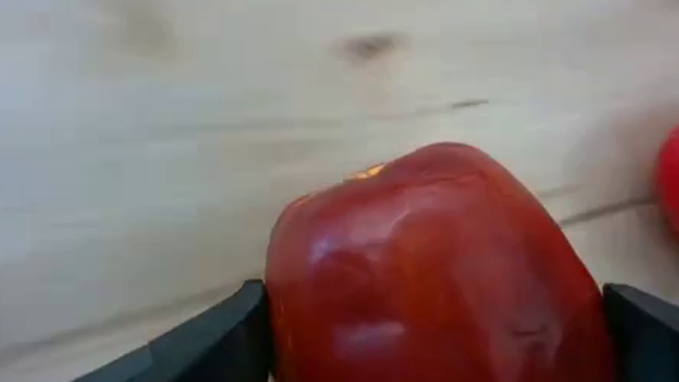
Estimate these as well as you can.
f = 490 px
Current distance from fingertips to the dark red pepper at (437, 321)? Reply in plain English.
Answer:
The dark red pepper at (437, 321) sits 2.7 cm from the gripper's fingertips.
